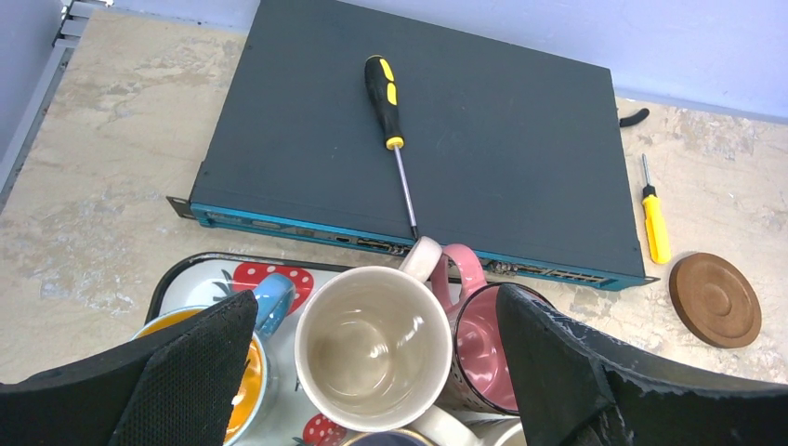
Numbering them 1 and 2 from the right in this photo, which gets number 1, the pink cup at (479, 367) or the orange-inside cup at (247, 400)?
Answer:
the pink cup
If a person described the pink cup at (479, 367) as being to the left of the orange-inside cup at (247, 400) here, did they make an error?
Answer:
yes
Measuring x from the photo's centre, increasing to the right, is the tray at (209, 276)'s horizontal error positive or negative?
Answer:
negative
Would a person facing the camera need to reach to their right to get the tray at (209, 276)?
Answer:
yes
